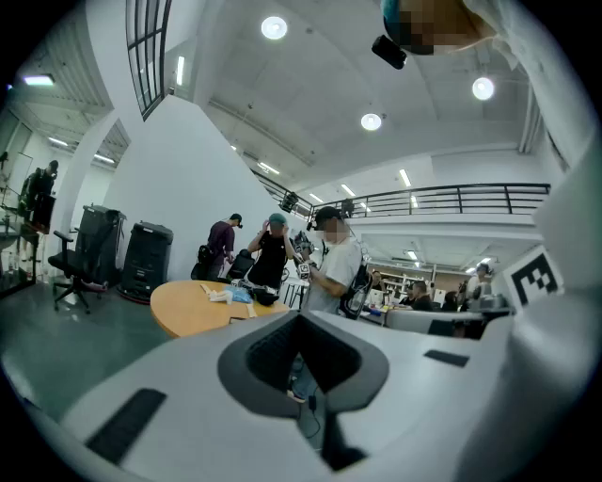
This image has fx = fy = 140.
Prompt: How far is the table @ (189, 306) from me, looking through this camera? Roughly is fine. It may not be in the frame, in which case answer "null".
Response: about 0.6 m

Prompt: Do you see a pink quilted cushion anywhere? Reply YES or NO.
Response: NO

